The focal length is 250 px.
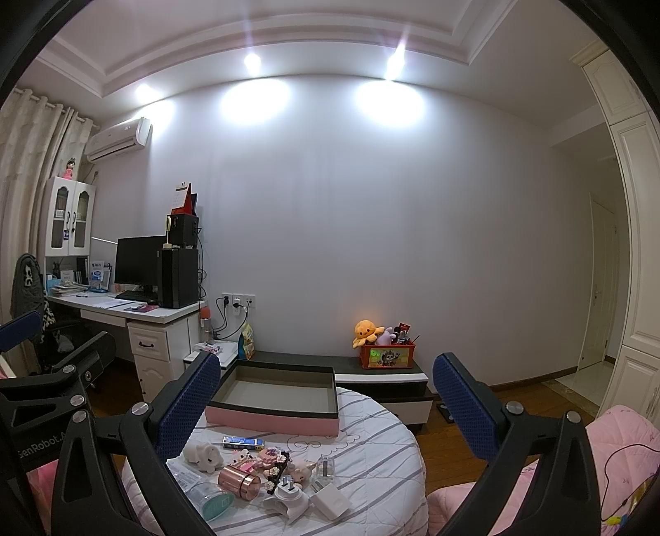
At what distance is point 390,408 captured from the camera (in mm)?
1294

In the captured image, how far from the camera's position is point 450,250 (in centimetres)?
159.7

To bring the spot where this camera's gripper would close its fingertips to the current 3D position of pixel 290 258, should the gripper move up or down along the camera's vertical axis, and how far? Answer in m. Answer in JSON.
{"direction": "up", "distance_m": 0.188}

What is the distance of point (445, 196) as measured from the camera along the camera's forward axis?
1573 mm

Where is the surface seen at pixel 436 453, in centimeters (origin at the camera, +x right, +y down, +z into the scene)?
(62.3, 95.5, 109.0)

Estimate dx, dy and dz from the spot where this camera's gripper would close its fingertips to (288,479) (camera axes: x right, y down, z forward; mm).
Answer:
(-55, 251, 159)

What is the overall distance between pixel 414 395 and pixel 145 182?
8.115 feet

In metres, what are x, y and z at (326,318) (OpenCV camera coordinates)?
(0.013, 0.233, 1.629)

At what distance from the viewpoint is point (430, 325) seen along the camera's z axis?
5.365ft

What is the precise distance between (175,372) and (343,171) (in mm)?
1609

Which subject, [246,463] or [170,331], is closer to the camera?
[246,463]

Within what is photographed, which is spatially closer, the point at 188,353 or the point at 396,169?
the point at 188,353

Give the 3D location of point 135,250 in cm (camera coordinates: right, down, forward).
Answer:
(-135.8, -23.5, 145.2)

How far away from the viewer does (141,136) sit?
1.456m

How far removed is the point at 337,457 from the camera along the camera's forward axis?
0.368 metres

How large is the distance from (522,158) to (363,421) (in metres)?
2.405

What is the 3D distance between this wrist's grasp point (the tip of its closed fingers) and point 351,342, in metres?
1.562

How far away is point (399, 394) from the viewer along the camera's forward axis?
4.287 feet

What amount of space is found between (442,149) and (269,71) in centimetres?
146.0

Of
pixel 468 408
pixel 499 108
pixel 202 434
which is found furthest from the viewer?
pixel 499 108

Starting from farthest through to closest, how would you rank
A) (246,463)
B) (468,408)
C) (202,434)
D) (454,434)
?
(454,434) > (202,434) > (246,463) > (468,408)

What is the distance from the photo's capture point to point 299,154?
155.8cm

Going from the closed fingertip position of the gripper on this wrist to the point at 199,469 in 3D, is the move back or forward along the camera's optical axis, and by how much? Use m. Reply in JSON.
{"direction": "forward", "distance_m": 0.161}

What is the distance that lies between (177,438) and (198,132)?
213.0 cm

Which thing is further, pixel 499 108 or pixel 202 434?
pixel 499 108

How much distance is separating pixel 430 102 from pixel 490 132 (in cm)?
58.8

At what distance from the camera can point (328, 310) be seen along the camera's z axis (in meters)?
1.625
